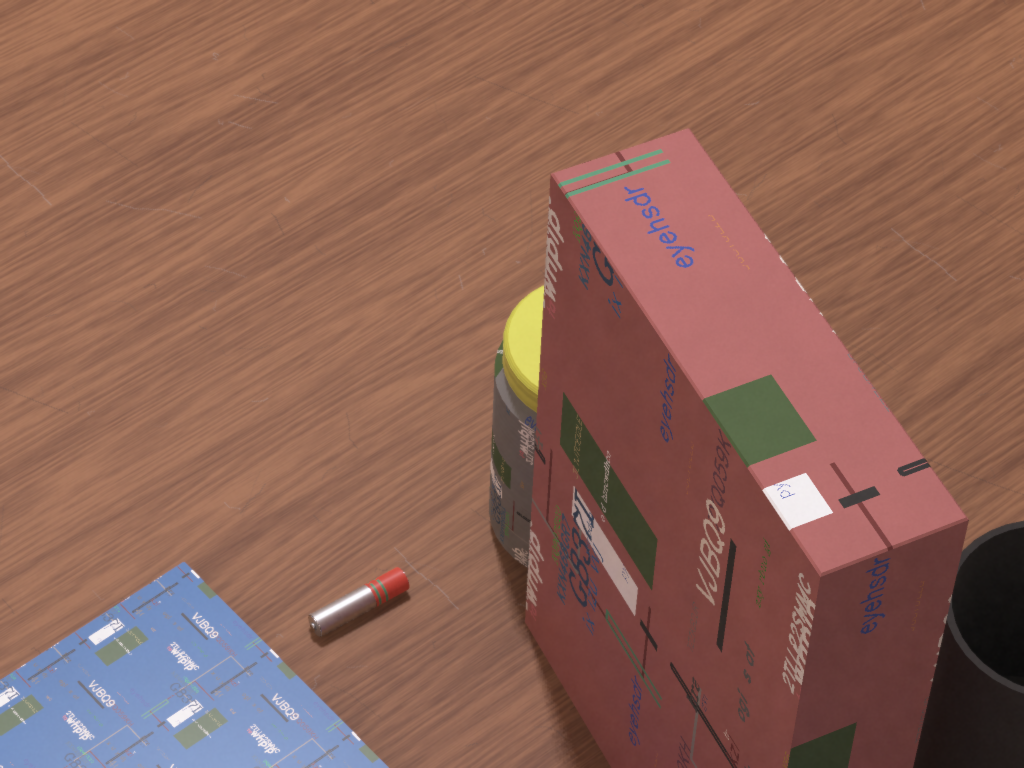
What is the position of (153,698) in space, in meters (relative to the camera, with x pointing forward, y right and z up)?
(1.309, -0.144, -0.127)

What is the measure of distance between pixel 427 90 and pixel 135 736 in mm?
392

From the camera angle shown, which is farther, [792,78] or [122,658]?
[792,78]

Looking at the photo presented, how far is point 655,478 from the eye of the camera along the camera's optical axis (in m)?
1.146

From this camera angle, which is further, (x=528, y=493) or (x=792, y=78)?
(x=792, y=78)

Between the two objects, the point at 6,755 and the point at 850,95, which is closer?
the point at 6,755

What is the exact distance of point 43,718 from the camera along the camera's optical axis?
1.301m

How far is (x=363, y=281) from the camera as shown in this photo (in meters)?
1.469

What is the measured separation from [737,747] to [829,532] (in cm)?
14.2

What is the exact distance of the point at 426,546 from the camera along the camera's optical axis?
1374 millimetres

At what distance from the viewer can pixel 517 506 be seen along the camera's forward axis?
52.62 inches

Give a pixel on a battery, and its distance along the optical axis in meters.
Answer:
(358, 602), 1.342 meters

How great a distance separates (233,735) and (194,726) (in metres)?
0.016

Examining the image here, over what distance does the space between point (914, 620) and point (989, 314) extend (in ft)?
1.341

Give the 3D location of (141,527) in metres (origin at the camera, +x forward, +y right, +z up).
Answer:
(1.376, -0.157, -0.061)

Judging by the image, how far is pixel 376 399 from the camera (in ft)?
4.675

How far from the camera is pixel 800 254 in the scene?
148.8 cm

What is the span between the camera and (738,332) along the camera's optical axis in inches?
43.22
